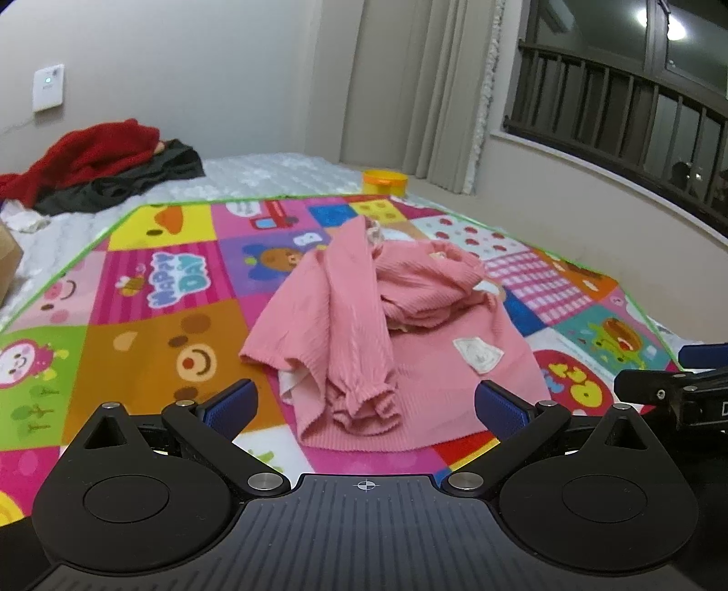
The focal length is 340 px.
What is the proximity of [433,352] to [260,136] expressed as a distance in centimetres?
133.8

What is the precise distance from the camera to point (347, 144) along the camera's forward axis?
5.275ft

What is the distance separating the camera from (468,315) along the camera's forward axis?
41.1 centimetres

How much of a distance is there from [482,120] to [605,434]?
1.749 metres

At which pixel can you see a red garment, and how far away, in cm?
(87, 159), 64.2 cm

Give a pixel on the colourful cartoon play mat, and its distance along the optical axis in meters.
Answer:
[150,346], 0.305 meters

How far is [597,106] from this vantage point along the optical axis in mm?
1145

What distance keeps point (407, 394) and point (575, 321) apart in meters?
0.352

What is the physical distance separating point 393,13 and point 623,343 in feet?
5.861

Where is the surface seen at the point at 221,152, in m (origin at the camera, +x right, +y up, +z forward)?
(-0.595, 0.618, 1.235)

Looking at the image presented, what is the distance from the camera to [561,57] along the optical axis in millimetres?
1131

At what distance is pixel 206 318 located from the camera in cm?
35.7

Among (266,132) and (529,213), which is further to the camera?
(529,213)

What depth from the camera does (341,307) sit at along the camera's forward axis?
0.318m

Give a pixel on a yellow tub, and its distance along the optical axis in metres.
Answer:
(385, 181), 0.813 metres

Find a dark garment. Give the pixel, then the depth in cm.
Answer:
[132,182], 69.7 cm

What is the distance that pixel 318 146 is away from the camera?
1.462 m

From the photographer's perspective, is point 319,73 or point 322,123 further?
point 322,123

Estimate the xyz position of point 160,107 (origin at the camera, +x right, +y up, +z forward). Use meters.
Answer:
(-0.773, 0.732, 0.967)

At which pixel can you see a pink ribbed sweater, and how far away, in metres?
(364, 328), 0.299 metres

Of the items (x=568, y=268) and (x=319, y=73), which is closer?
(x=568, y=268)

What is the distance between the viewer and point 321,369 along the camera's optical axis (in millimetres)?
255
